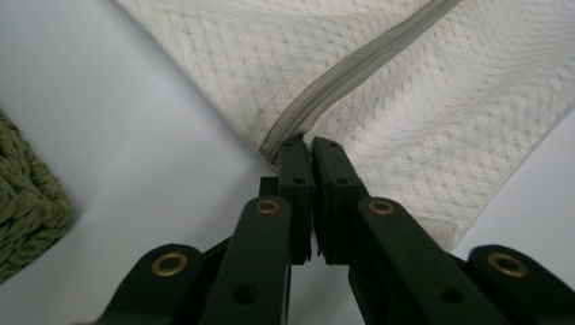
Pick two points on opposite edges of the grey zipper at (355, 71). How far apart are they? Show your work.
True size ~ 1.1 cm
Edge pixels: (345, 60), (363, 80)
Size in pixels = sqrt((363 - 345)**2 + (80 - 60)**2) = 27 px
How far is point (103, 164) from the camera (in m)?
0.11
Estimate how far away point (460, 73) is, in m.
0.14
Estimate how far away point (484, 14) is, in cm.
15.6
